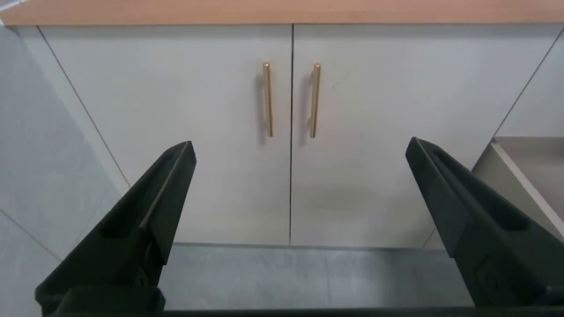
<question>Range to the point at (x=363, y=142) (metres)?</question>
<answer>about 0.574 metres</answer>
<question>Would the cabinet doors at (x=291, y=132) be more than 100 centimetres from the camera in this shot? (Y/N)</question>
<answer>N</answer>
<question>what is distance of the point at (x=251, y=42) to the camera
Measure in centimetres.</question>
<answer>about 43.3 centimetres</answer>
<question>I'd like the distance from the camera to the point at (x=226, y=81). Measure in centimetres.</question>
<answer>about 48.2 centimetres</answer>
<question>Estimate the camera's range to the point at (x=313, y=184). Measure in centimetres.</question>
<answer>about 66.6 centimetres</answer>
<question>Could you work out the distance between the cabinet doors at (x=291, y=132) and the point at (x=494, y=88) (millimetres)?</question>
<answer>about 361 millimetres</answer>
